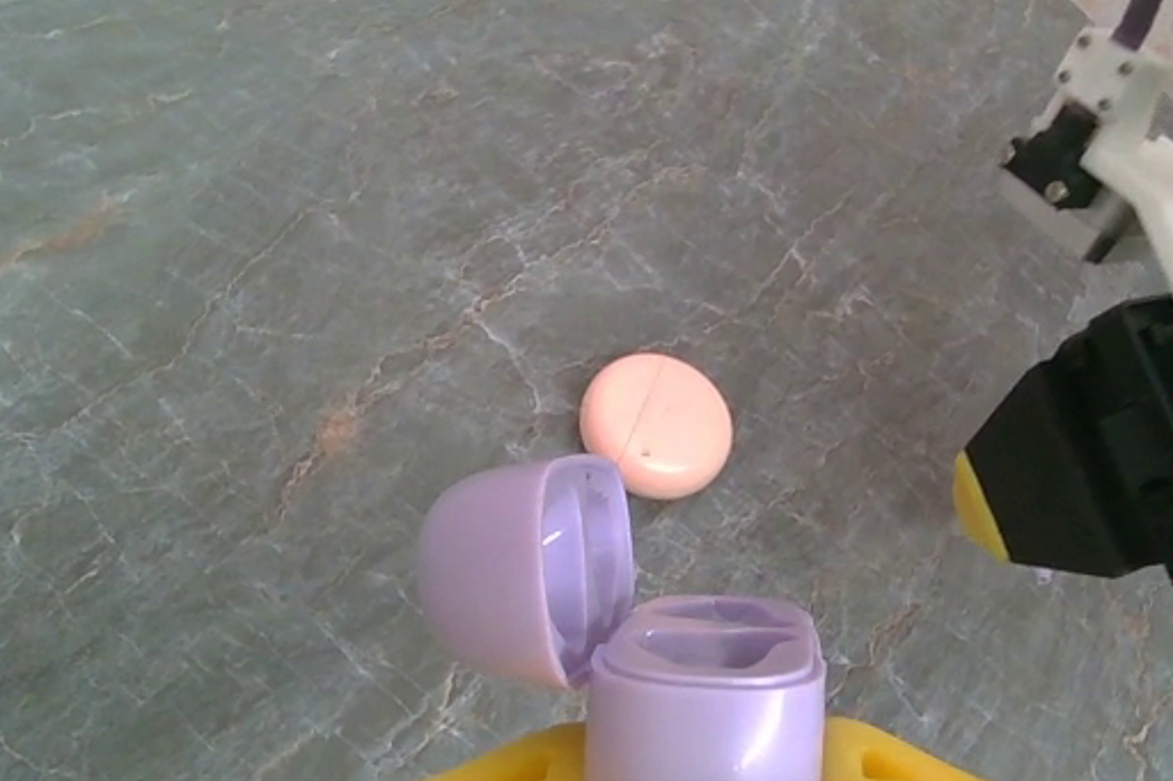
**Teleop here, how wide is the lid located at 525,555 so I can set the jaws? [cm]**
Approximately 1.8 centimetres.

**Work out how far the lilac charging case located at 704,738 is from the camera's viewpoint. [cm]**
6.7 centimetres or so.

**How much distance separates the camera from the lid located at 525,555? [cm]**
7.2 centimetres.

